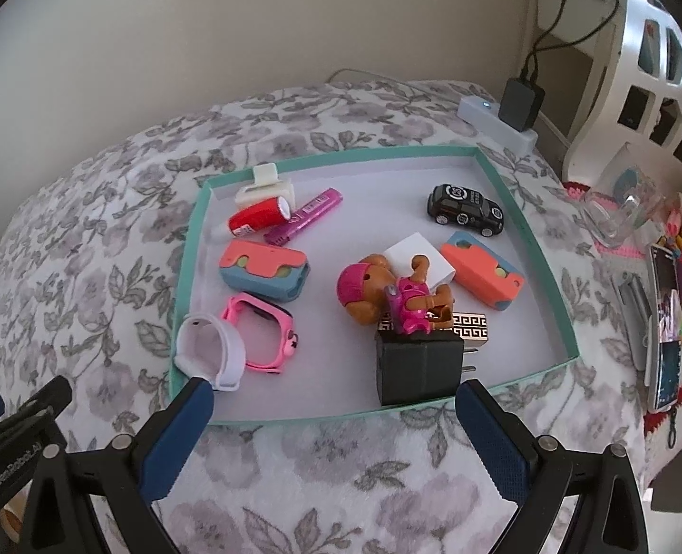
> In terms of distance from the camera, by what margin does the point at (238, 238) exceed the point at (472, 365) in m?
0.072
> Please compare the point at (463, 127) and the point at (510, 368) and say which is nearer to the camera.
point at (510, 368)
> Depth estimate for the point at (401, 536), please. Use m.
0.133
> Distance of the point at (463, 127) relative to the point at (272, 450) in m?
0.423
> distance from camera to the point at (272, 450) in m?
0.170
